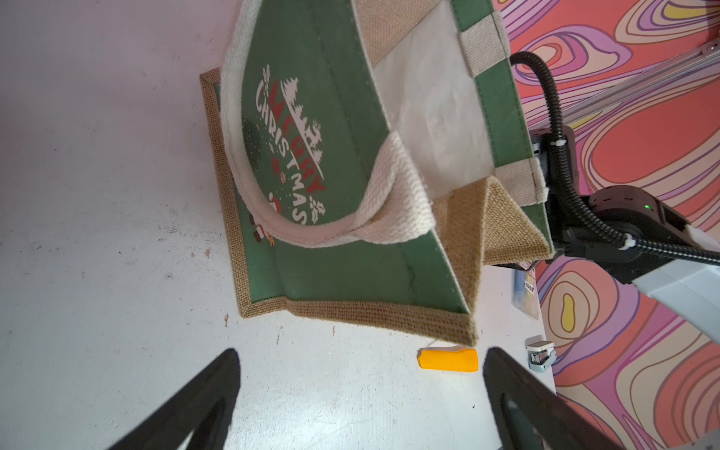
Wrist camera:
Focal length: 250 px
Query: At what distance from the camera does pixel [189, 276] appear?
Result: About 23.4 centimetres
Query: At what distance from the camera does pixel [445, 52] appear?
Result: About 24.2 centimetres
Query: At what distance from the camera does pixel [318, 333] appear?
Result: About 29.8 centimetres
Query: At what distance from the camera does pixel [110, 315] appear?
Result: About 19.9 centimetres
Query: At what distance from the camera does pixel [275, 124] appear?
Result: About 16.3 centimetres
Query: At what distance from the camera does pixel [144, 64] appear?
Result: About 24.9 centimetres
